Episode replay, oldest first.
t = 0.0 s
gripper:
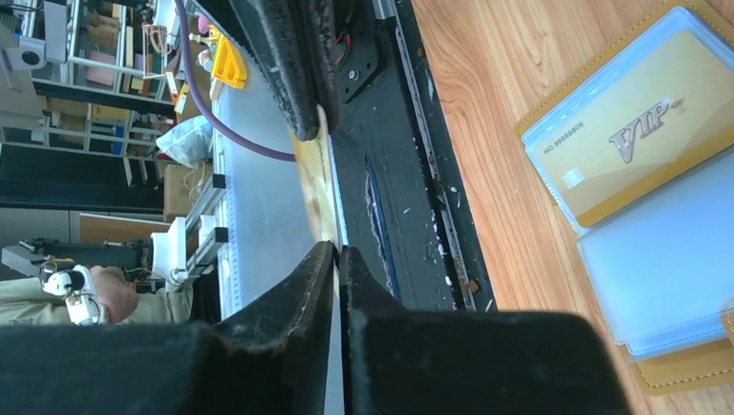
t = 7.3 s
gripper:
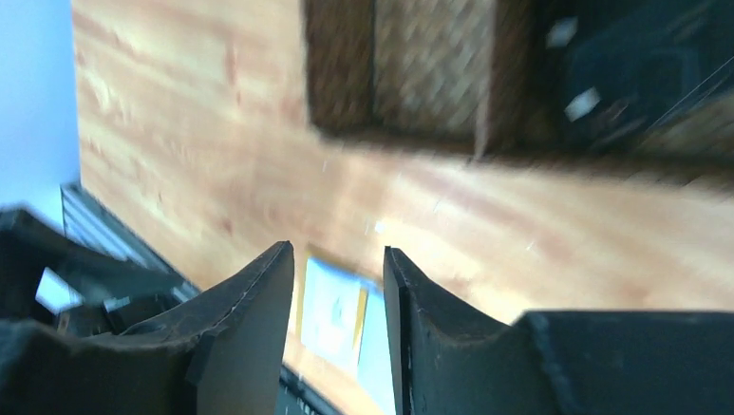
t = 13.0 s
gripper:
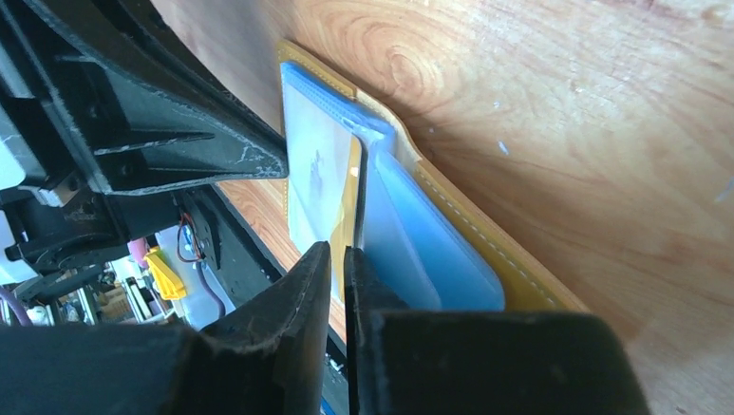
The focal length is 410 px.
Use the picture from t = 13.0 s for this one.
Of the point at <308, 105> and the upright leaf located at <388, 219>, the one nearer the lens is the upright leaf located at <388, 219>.
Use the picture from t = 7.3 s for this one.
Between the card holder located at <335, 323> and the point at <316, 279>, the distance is 4.5 cm.
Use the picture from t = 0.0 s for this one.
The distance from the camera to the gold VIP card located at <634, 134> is 19.5 cm.
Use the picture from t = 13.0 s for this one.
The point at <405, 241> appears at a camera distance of 12.3 cm.
